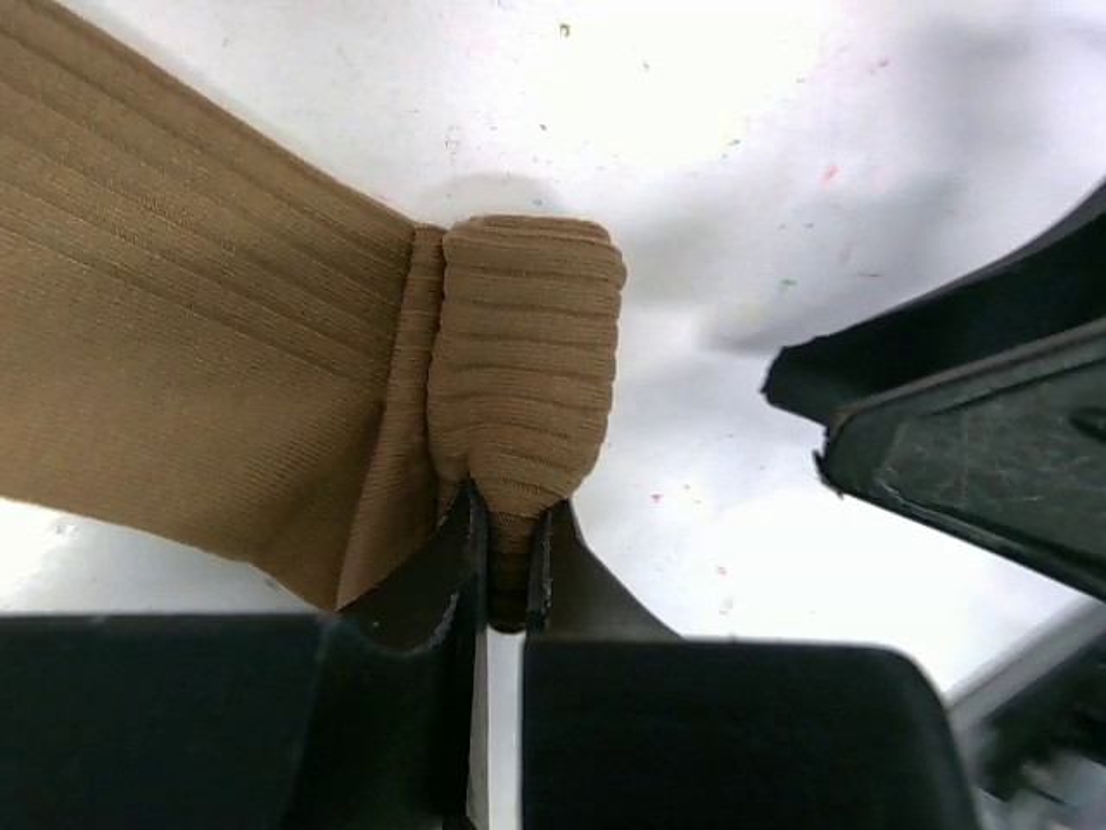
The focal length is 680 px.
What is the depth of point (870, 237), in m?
0.232
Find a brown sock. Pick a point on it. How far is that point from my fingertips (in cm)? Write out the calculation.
Where the fingertips would meet: at (523, 500), depth ≈ 14.9 cm
Brown sock: at (228, 329), depth ≈ 12.9 cm
Ahead = object depth - fingertip depth = 12.9 - 14.9 = -2.0 cm
Right of the fingertips ≈ -5.6 cm
Down from the fingertips ≈ -3.5 cm
Distance = sqrt(ahead^2 + right^2 + down^2) = sqrt((-2.0)^2 + (-5.6)^2 + (-3.5)^2) = 6.9 cm
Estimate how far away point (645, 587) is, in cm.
20.8
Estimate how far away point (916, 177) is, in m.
0.240
